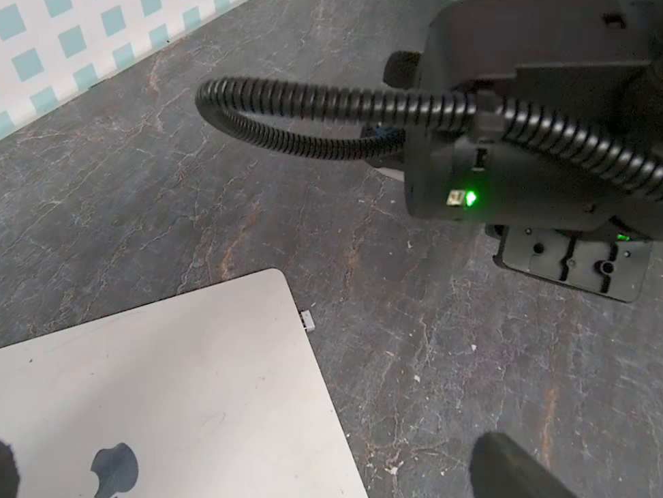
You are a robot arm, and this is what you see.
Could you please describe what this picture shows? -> A closed silver laptop with an Apple logo and a small dongle in its side lies on a dark, veined surface, near a black device with a ribbed cable and a green light.
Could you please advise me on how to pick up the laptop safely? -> Keep it closed and lift it gently with support from underneath, taking care not to knock the small dongle in its side.
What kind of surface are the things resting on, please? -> A dark grey, marble-patterned surface.
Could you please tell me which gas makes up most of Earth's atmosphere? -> Nitrogen makes up most of Earth's atmosphere.
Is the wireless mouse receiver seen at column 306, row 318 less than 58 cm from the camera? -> Yes.
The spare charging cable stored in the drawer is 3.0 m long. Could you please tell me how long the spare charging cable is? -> The spare charging cable is 3.0 m long.
